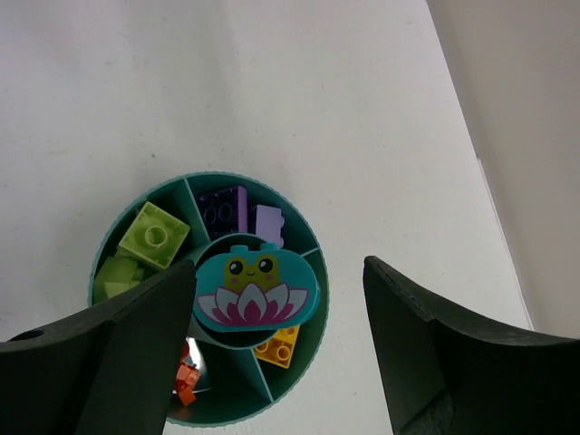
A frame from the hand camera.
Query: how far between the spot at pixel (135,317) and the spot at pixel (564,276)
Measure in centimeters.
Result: roughly 61.8 cm
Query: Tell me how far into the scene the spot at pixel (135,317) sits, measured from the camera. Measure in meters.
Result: roughly 0.093 m
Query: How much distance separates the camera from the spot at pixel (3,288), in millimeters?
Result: roughly 234 mm
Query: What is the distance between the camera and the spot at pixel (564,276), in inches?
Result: roughly 20.5 in
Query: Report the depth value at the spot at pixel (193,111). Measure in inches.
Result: roughly 12.9 in
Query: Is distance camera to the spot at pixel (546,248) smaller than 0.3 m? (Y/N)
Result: N
